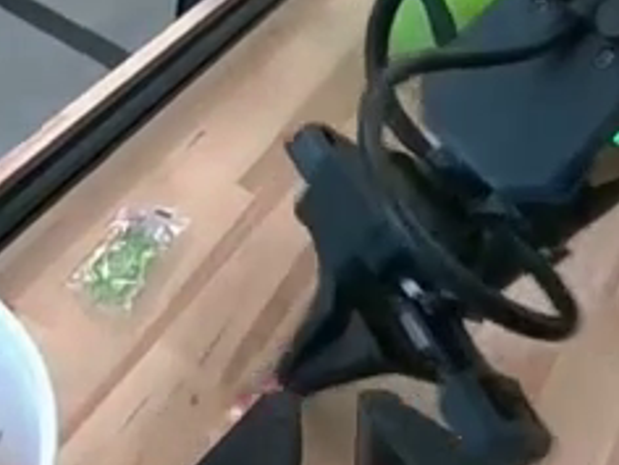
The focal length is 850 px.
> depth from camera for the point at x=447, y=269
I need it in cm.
29.9
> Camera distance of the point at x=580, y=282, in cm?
51.0
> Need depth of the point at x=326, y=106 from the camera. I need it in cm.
56.2
